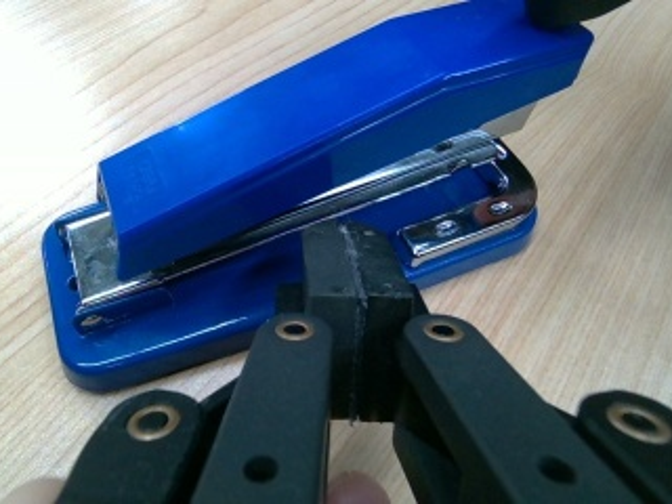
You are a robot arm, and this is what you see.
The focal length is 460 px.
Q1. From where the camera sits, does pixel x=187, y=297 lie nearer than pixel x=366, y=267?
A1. no

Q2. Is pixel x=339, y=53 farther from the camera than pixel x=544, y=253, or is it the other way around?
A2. pixel x=544, y=253

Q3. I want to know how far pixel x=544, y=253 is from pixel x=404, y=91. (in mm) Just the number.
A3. 77

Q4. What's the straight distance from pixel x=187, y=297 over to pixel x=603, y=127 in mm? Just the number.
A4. 161

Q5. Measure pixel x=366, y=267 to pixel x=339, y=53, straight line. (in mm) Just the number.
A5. 54

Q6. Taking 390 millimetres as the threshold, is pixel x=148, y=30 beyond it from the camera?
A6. no

